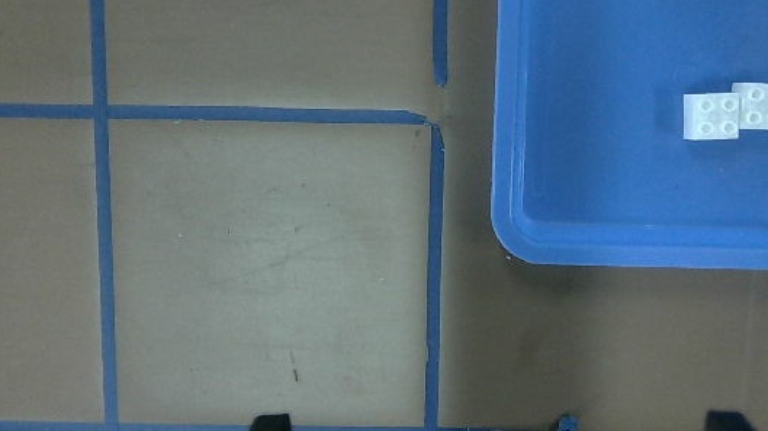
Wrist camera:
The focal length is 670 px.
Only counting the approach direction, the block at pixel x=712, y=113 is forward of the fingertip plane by 31.5 cm.
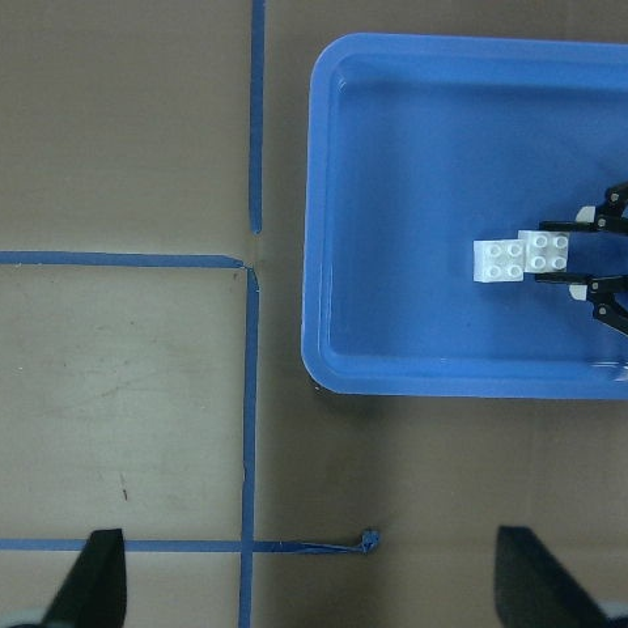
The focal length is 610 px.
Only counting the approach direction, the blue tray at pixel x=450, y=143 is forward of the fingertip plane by 33.4 cm.
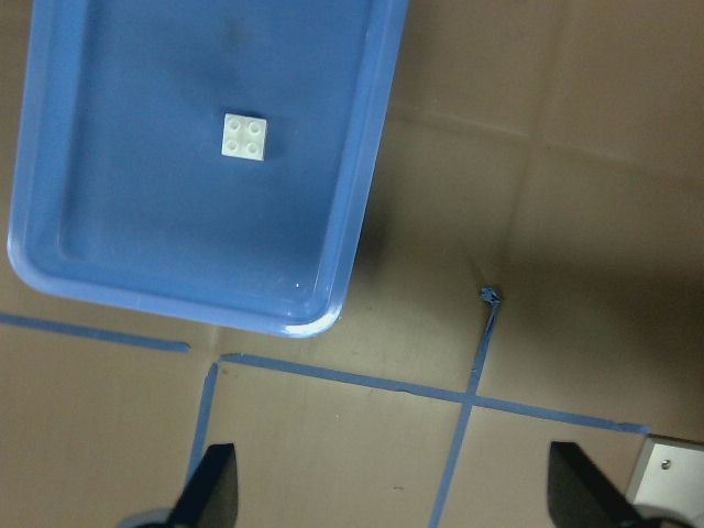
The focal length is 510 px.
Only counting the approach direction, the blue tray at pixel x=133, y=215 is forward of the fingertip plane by 27.1 cm.
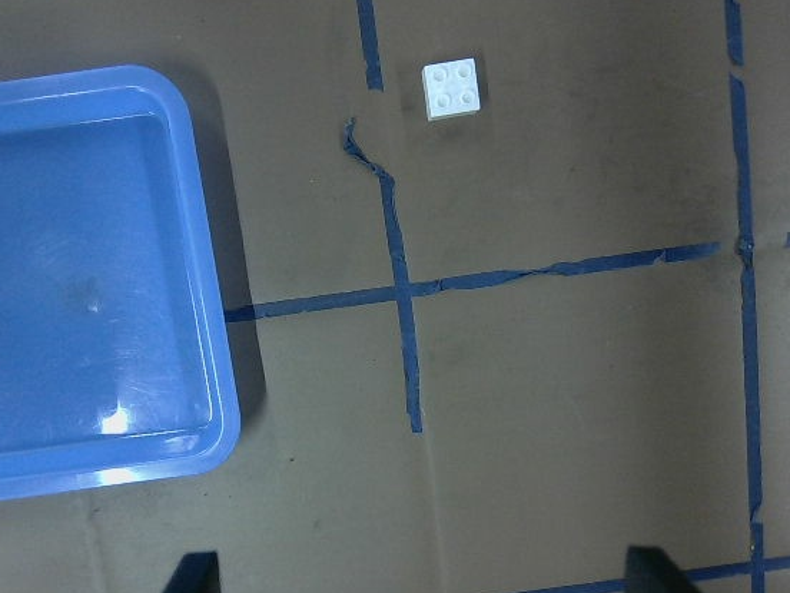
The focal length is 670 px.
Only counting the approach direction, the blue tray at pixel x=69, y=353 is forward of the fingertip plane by 30.3 cm.
